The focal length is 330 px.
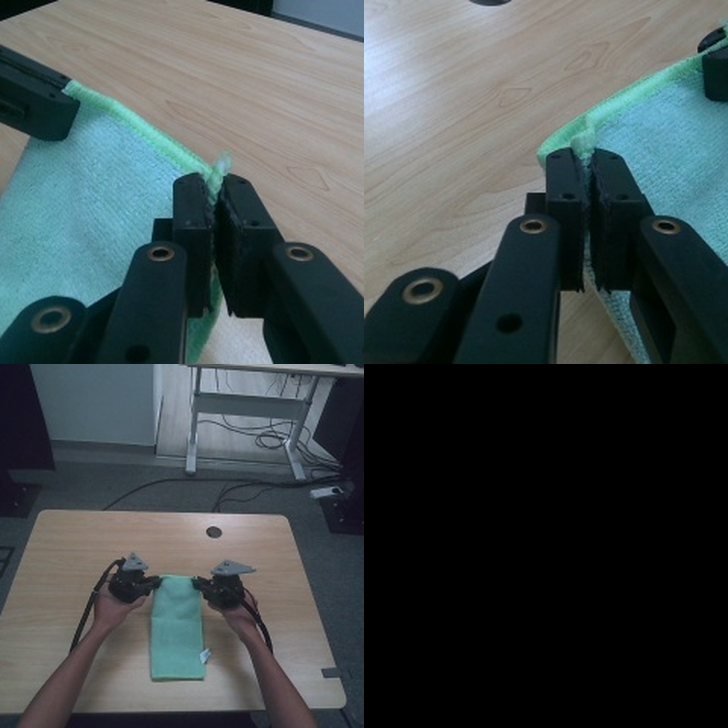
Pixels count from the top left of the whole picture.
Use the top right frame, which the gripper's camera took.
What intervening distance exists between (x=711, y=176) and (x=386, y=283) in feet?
0.53

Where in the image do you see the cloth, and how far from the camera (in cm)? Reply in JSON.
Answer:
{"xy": [693, 152], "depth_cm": 13.4}

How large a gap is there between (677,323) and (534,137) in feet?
0.59

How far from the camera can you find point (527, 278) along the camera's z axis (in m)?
0.06

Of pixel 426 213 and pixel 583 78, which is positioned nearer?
pixel 426 213

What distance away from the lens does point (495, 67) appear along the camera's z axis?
0.870 feet

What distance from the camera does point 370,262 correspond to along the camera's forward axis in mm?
169

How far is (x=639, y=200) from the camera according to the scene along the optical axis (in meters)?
0.08

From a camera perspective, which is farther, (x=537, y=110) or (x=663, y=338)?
(x=537, y=110)

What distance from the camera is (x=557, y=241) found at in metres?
0.07

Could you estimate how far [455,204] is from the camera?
0.19 m

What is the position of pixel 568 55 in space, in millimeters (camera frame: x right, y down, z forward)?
(19, -109, 282)

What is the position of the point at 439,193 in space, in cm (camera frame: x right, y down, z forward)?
(-6.2, 0.7, 19.5)

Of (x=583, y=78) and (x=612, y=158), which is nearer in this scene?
(x=612, y=158)

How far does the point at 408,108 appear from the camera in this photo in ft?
0.76

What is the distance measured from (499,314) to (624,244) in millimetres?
38

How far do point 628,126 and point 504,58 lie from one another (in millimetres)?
185

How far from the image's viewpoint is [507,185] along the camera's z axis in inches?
7.91
